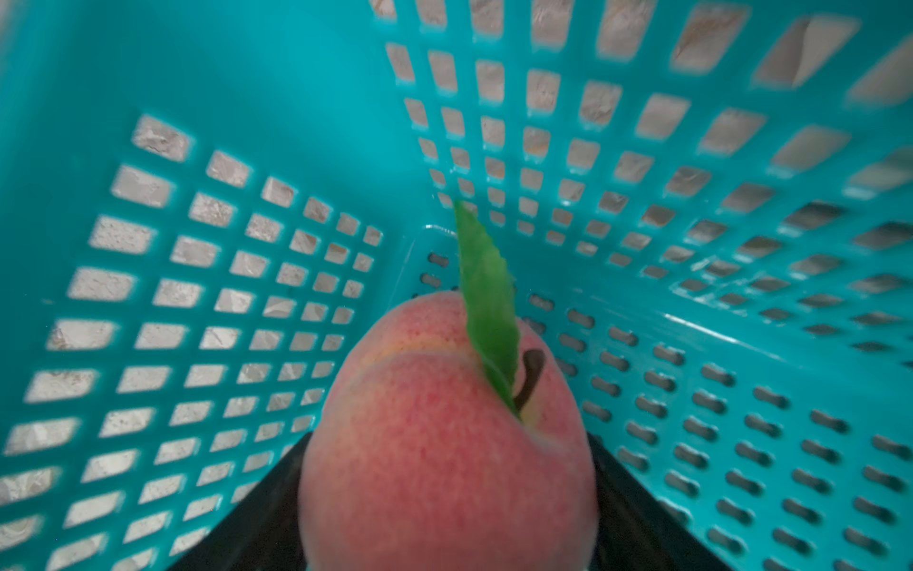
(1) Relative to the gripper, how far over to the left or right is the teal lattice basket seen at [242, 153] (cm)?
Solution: Left 5cm
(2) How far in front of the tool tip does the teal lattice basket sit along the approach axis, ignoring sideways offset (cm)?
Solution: About 2cm
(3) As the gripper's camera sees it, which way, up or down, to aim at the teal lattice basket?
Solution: Up
